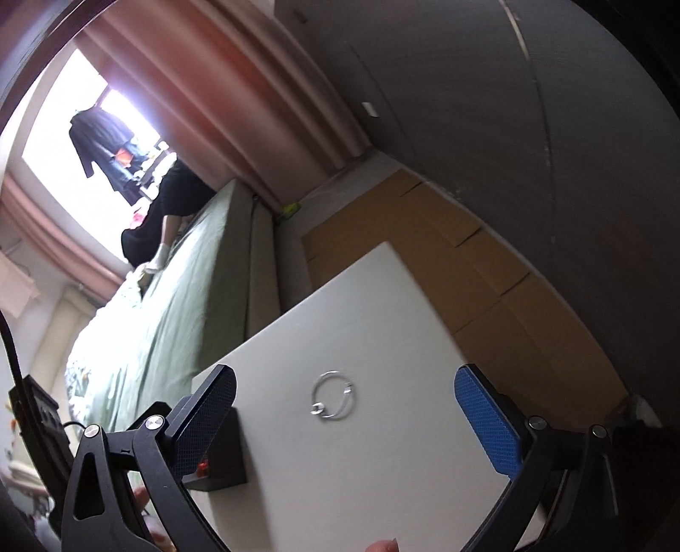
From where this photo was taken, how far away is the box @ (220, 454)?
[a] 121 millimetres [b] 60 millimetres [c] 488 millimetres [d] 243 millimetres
[d]

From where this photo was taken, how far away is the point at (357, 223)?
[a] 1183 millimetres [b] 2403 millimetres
[a]

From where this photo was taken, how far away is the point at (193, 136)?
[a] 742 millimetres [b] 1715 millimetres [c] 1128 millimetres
[c]

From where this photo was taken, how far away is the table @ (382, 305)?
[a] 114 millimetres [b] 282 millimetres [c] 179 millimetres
[b]

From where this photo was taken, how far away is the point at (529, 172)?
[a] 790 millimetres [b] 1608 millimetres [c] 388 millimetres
[c]

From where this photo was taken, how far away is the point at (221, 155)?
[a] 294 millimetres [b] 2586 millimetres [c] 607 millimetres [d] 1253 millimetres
[d]

